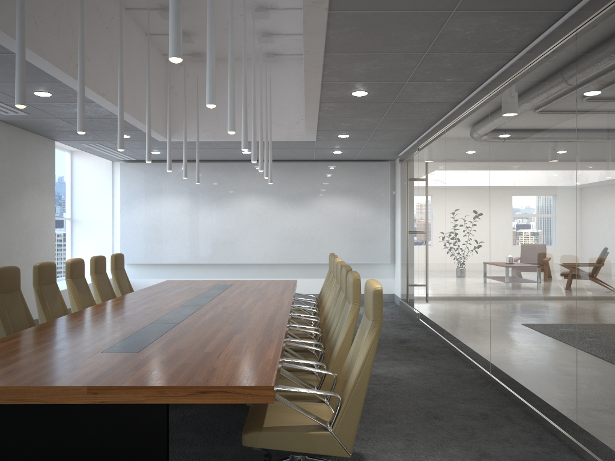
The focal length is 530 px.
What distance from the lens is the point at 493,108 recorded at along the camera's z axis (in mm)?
6100

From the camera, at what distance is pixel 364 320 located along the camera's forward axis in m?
3.90

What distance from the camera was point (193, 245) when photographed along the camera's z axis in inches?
512

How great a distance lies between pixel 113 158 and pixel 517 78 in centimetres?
999

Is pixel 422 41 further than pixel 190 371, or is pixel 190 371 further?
pixel 422 41

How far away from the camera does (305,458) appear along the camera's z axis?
12.4 ft

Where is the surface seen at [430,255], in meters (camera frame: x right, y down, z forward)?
(2.13, 0.43, 9.24)

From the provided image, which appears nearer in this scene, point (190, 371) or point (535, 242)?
point (190, 371)

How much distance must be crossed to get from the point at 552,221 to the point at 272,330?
2610 millimetres

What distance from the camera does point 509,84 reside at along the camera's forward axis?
5610 millimetres

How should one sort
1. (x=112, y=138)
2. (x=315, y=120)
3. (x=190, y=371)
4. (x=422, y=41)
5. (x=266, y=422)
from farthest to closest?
1. (x=112, y=138)
2. (x=315, y=120)
3. (x=422, y=41)
4. (x=266, y=422)
5. (x=190, y=371)

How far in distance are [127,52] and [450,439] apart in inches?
264

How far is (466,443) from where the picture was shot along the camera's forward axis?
4.40 metres

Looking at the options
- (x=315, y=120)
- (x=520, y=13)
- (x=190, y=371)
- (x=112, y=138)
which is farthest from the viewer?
(x=112, y=138)

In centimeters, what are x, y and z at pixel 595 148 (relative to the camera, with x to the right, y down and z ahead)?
(213, -61, 394)

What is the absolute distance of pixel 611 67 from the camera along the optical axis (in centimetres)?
374

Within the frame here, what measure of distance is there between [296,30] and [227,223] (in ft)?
18.7

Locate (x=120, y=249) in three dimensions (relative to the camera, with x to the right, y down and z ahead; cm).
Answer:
(-457, 46, 1301)

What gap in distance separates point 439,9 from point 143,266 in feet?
35.1

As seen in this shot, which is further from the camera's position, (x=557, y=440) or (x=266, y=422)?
(x=557, y=440)

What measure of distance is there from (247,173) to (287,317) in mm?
8136

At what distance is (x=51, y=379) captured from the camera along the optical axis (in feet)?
10.2

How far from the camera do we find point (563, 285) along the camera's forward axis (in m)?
4.43
